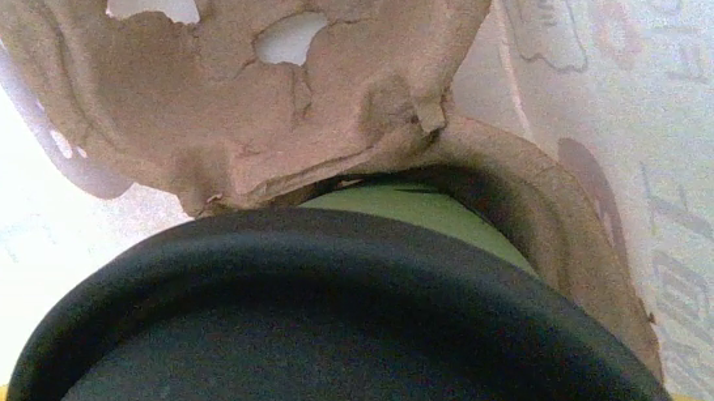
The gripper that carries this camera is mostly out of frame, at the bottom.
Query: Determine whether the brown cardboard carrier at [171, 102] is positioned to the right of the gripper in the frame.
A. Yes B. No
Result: B.
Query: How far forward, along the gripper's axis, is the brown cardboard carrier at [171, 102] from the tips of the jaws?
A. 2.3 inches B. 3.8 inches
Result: A.
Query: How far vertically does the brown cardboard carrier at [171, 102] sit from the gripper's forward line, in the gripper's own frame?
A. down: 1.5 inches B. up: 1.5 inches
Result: B.
